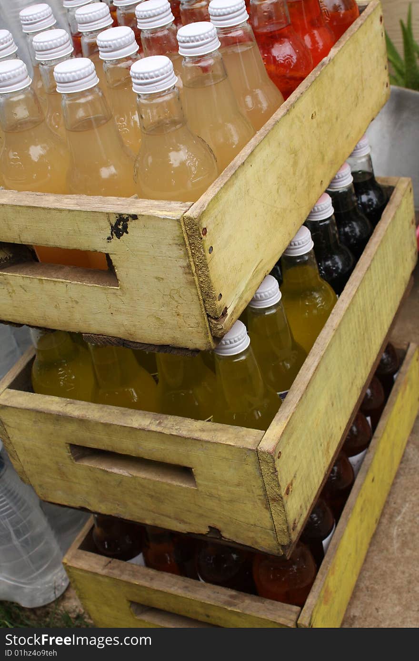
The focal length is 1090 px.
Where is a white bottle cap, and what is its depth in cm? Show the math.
Position in the image: (75, 75)
Opposite edges: (55, 80), (95, 71)
Size in the image = √((95 - 55)² + (80 - 71)²) = 41 px
Physical size ≈ 2.8 cm
Depth = focal length · physical size / size in the image = 1090 · 2.8 / 41 = 74.4 cm
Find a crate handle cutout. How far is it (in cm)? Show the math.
Position in the image: (133, 466)
Opposite edges: (69, 450), (195, 481)
Size in the image = √((195 - 69)² + (481 - 450)²) = 130 px
Physical size ≈ 10.2 cm
Depth = focal length · physical size / size in the image = 1090 · 10.2 / 130 = 85.5 cm
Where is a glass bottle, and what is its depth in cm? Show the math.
Position in the image: (211, 94)
Opposite edges: (191, 24), (230, 161)
Size in the image = √((230 - 191)² + (161 - 24)²) = 142 px
Physical size ≈ 10.1 cm
Depth = focal length · physical size / size in the image = 1090 · 10.1 / 142 = 77.5 cm
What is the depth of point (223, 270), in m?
0.724
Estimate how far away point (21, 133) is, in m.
0.792
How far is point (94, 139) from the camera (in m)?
0.771
